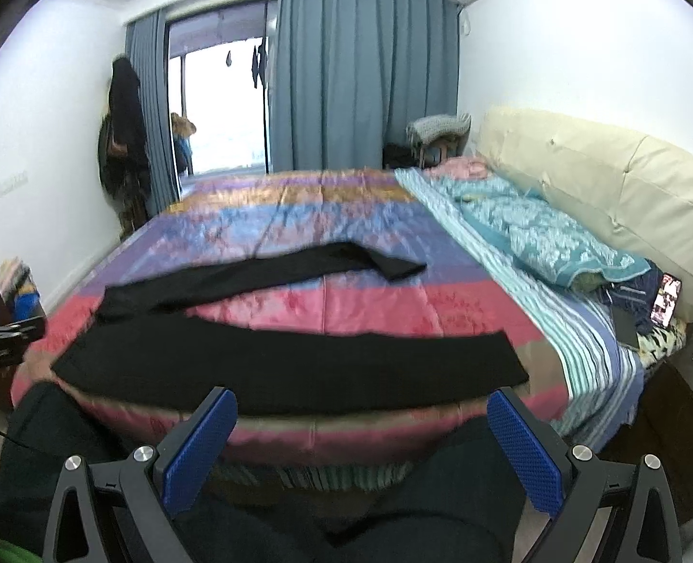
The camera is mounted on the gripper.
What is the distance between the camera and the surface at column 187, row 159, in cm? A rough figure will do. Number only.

297

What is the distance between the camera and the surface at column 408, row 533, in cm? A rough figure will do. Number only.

17

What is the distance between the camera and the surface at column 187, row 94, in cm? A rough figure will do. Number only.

280

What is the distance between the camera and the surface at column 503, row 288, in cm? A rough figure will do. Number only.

67

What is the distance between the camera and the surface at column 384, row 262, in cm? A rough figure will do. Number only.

75

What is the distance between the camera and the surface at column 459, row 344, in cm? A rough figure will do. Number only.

49

